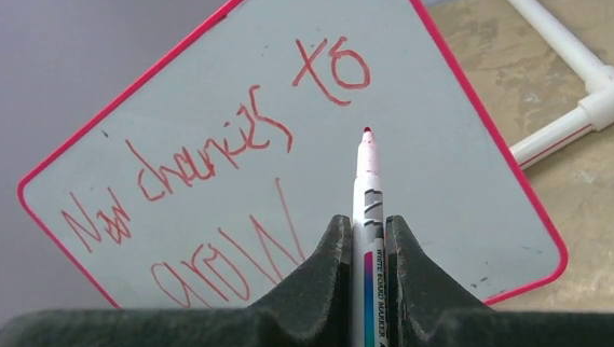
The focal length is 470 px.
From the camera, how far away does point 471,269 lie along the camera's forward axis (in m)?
0.352

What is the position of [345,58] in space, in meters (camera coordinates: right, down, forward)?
(0.027, -0.078, 0.320)

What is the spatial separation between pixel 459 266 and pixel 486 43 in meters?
0.376

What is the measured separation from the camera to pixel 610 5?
49.1 cm

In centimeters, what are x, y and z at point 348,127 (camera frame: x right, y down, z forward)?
(3.0, -3.3, 33.9)

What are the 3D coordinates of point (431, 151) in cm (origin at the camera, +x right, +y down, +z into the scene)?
(8.8, -1.6, 32.5)

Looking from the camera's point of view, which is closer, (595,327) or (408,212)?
(595,327)

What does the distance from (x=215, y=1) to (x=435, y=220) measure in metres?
0.692

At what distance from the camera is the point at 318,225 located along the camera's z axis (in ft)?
1.253

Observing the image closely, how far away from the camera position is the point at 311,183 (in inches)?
14.49

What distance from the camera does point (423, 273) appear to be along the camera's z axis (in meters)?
0.093

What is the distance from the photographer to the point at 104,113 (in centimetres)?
40.8

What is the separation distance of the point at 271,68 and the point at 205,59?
5.1 cm

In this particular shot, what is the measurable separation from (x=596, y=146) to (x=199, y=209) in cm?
36.1

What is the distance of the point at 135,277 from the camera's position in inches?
18.73

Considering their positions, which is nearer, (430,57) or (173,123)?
(430,57)

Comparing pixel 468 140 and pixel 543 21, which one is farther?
pixel 543 21

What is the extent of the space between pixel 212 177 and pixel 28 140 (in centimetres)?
45.3

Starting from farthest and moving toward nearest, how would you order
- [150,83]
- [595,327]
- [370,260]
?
1. [150,83]
2. [370,260]
3. [595,327]

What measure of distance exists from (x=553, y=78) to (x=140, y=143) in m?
0.422

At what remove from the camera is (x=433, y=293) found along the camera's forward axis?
0.271 ft

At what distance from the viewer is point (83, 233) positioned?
473 mm

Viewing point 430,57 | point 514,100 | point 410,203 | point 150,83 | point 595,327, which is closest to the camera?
point 595,327
